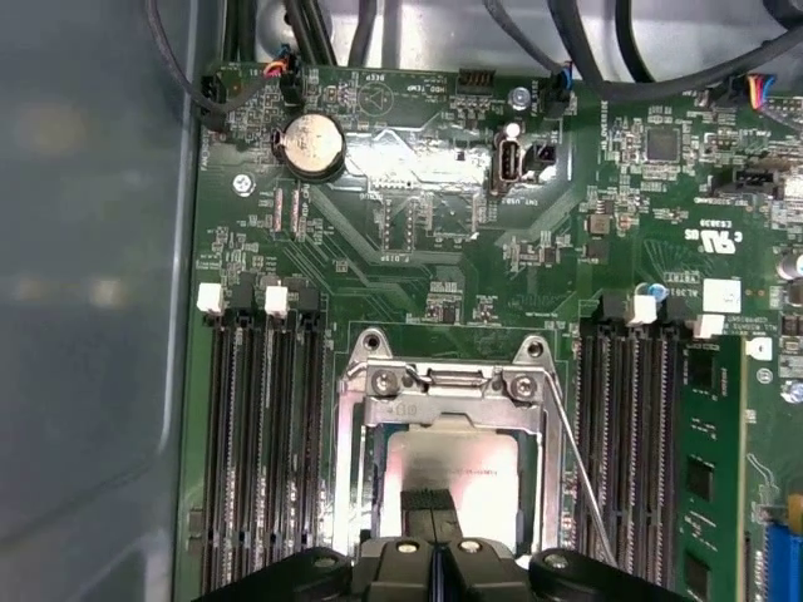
[INFO] depth of the chip near (661, 138): 7 in
